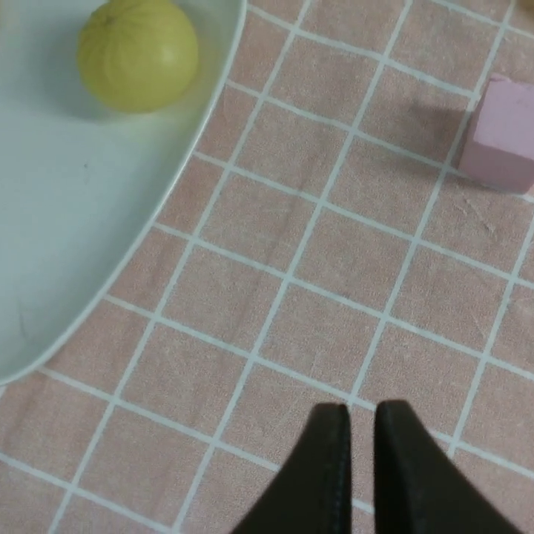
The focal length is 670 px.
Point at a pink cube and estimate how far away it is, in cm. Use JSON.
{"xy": [509, 149], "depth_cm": 28.8}
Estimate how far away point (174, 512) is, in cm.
28.4
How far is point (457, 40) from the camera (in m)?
0.339
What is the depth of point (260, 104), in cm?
33.2
